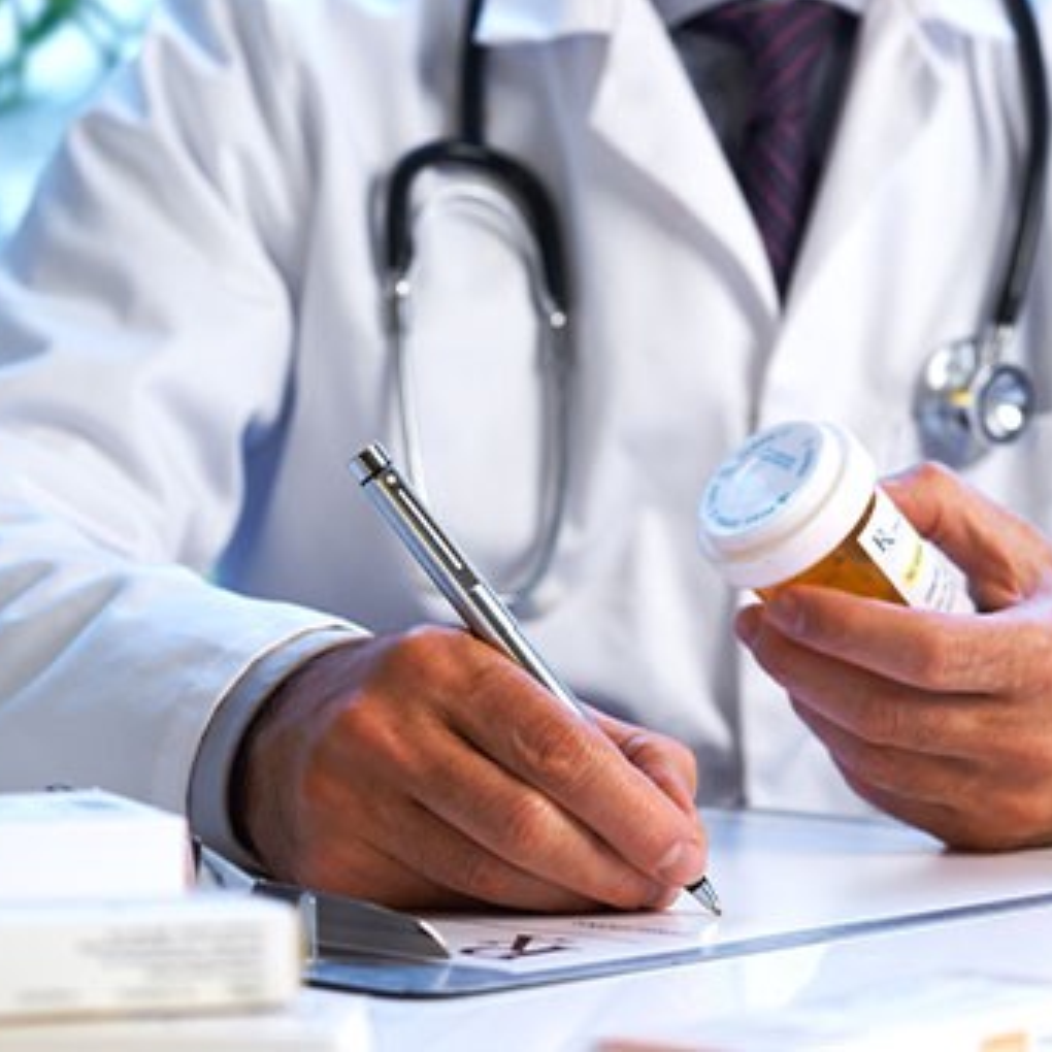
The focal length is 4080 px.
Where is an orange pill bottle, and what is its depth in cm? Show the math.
Position in the image: (818, 521)
Endpoints: (713, 474), (966, 592)
Span in pixels = √((966 - 713)² + (592 - 474)²) = 279 px
Actual span ≈ 6.7 cm
Distance from the camera = focal length · actual span / span in pixels = 4080 · 6.7 / 279 = 98.0 cm
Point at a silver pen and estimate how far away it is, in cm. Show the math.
Position in the image: (462, 586)
Endpoints: (357, 456), (716, 914)
Span in pixels = √((716 - 357)² + (914 - 456)²) = 582 px
Actual span ≈ 13.7 cm
Distance from the camera = focal length · actual span / span in pixels = 4080 · 13.7 / 582 = 96.0 cm
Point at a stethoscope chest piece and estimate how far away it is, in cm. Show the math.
Position in the image: (970, 403)
Endpoints: (923, 453), (1007, 363)
Span in pixels = √((1007 - 923)² + (453 - 363)²) = 123 px
Actual span ≈ 3.9 cm
Distance from the camera = focal length · actual span / span in pixels = 4080 · 3.9 / 123 = 129.4 cm
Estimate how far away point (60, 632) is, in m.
1.096
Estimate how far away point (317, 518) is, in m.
1.301
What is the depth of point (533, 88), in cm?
133.0
